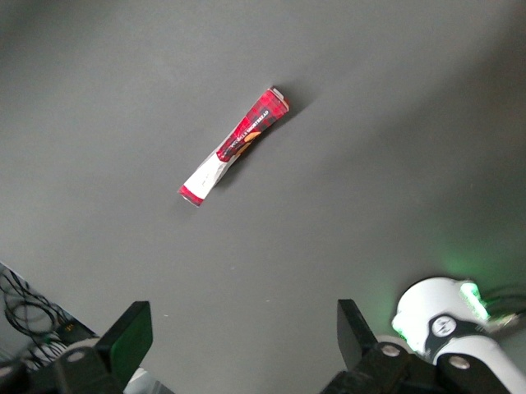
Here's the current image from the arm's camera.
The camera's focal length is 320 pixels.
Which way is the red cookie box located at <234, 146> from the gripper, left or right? Hmm, left.
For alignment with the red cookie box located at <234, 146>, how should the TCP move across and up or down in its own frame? It's 30 mm to the left and 81 mm up.
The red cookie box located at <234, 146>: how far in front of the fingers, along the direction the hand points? It's 308 mm.
